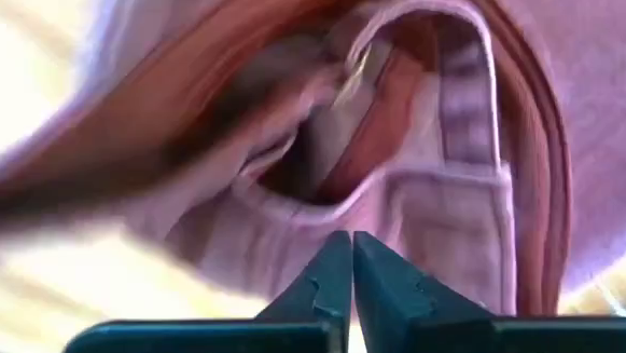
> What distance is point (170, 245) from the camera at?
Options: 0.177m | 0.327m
0.177m
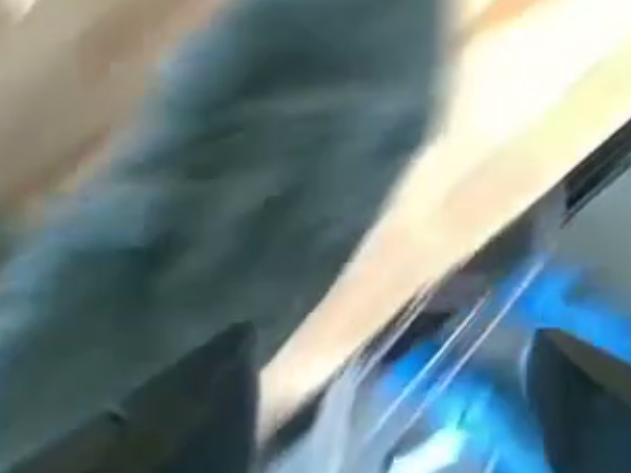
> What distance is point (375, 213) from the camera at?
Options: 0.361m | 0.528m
0.361m
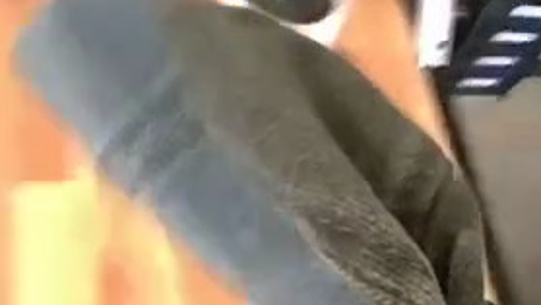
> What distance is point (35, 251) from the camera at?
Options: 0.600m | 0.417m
0.417m
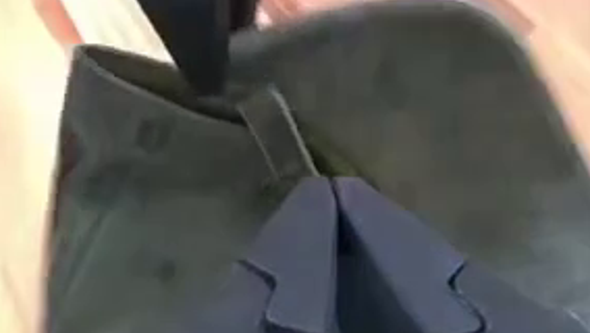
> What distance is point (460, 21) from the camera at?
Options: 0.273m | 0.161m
0.273m
